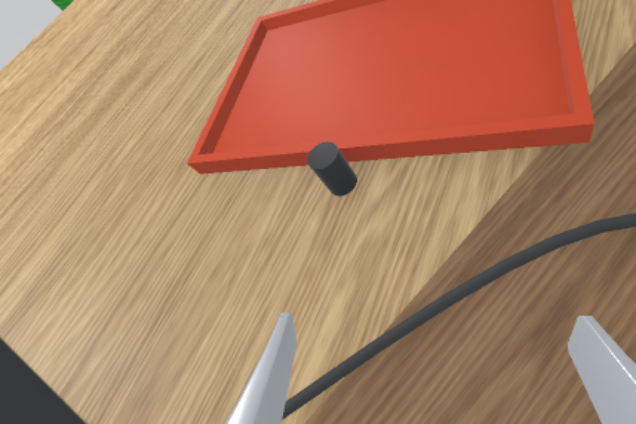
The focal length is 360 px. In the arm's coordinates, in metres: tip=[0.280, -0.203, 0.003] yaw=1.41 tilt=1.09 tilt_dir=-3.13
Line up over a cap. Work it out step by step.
Cap: pixel (332, 168)
Spot straight below the gripper: (451, 349)
Gap right in the image ≈ -0.049 m
Gap up in the image ≈ 0.088 m
Image right, in the arm's axes = (cos(yaw), sin(yaw)) = (cos(1.41), sin(1.41)) = (0.160, 0.987)
Image up, in the arm's axes = (-sin(yaw), cos(yaw)) = (-0.987, 0.160)
Move = gap right × image right + gap up × image up = -0.049 × (0.160, 0.987) + 0.088 × (-0.987, 0.160) = (-0.095, -0.034) m
Goal = tip + move = (0.280, -0.203) + (-0.095, -0.034) = (0.185, -0.237) m
Length of the move = √((-0.095)² + (-0.034)²) = 0.101 m
Lined up to begin with (within 0.02 m)? 0.101 ≥ 0.02, so no
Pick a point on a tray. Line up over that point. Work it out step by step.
Tray: pixel (409, 68)
Spot straight below the gripper: (451, 349)
Gap right in the image ≈ -0.007 m
Gap up in the image ≈ 0.177 m
Image right, in the arm's axes = (cos(yaw), sin(yaw)) = (cos(1.41), sin(1.41)) = (0.160, 0.987)
Image up, in the arm's axes = (-sin(yaw), cos(yaw)) = (-0.987, 0.160)
Move = gap right × image right + gap up × image up = -0.007 × (0.160, 0.987) + 0.177 × (-0.987, 0.160) = (-0.176, 0.021) m
Goal = tip + move = (0.280, -0.203) + (-0.176, 0.021) = (0.104, -0.182) m
Length of the move = √((-0.176)² + 0.021²) = 0.177 m
Lined up to begin with (within 0.02 m)? 0.177 ≥ 0.02, so no
